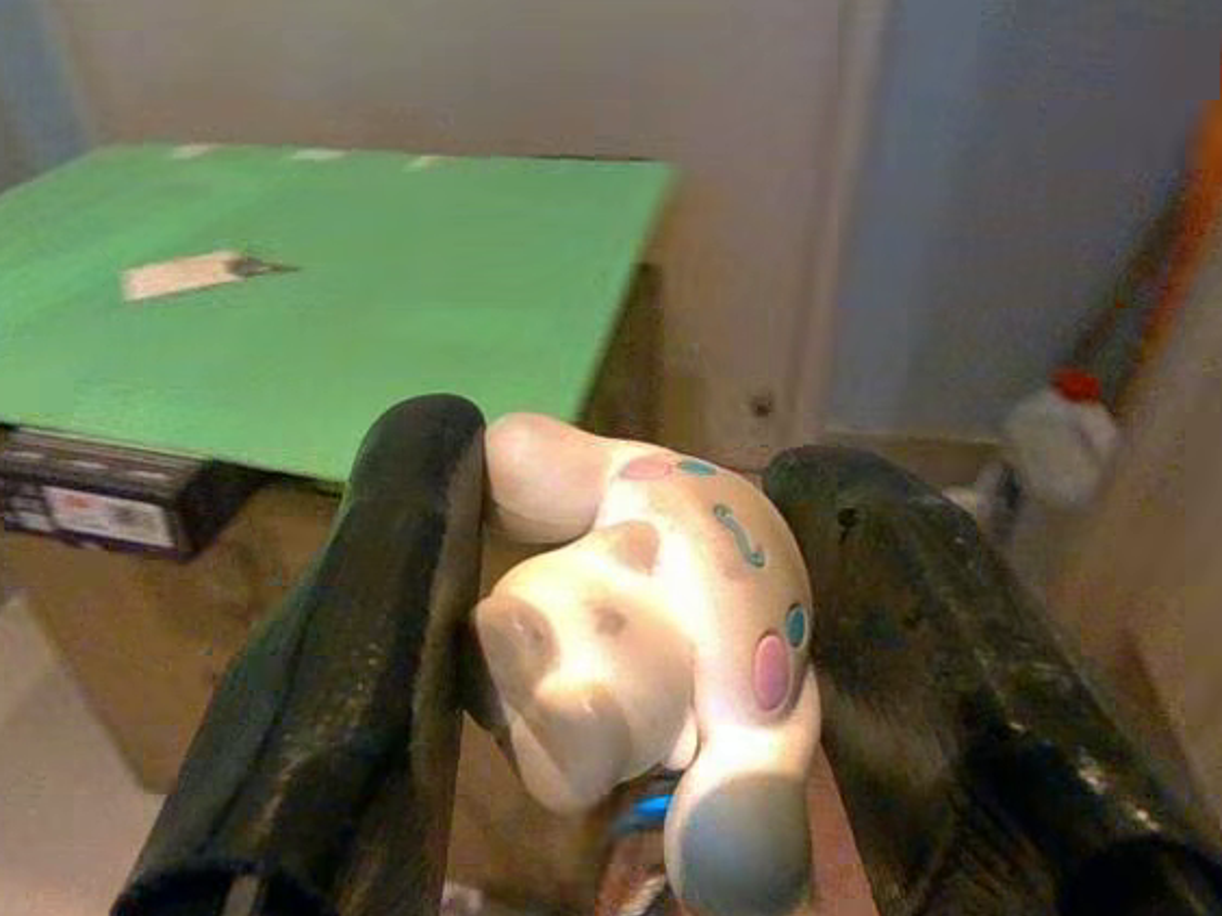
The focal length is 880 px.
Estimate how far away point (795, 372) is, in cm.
106.1
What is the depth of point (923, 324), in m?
0.991
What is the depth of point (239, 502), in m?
0.494
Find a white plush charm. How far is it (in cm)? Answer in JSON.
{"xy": [634, 630], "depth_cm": 7.7}
